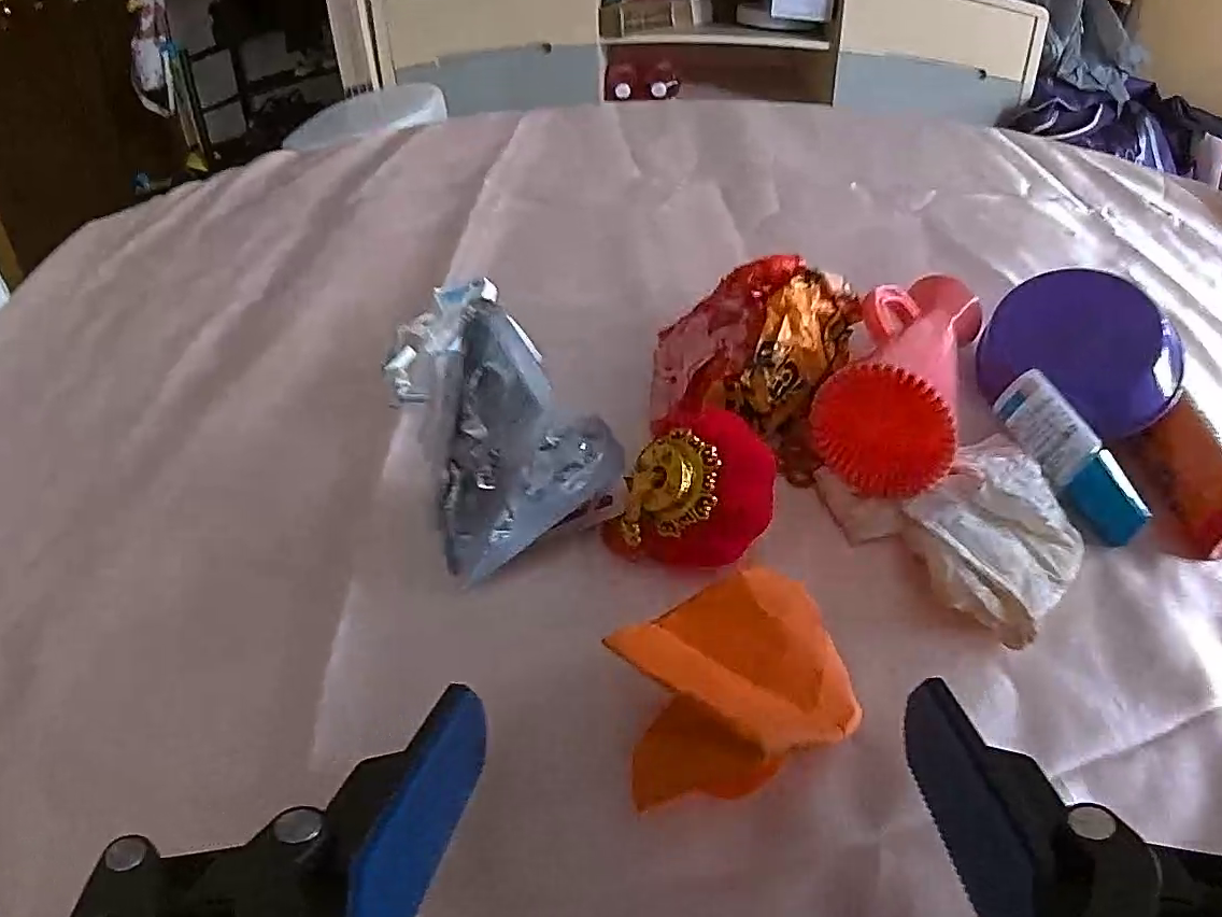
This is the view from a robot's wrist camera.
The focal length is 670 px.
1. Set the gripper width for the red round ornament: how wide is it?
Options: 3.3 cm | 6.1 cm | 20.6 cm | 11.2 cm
3.3 cm
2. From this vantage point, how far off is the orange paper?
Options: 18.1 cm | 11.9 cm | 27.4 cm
11.9 cm
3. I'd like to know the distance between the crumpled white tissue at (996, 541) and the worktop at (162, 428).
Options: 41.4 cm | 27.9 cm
27.9 cm
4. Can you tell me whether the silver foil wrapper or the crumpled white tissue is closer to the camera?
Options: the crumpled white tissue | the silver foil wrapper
the silver foil wrapper
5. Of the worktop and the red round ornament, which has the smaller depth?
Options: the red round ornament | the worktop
the red round ornament
